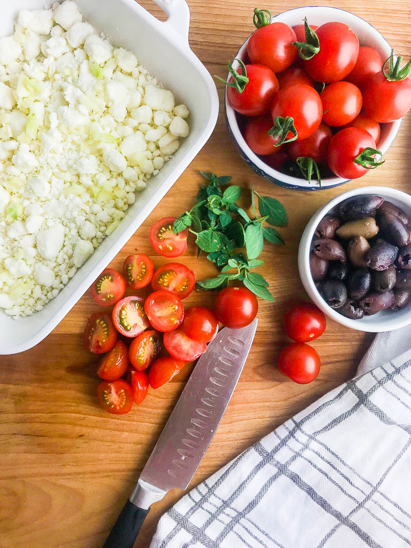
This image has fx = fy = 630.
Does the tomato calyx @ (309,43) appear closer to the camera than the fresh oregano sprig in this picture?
yep
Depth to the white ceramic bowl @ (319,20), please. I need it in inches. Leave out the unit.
15.8
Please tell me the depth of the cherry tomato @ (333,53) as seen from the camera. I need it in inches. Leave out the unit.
14.7
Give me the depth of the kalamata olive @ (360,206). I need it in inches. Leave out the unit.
16.1
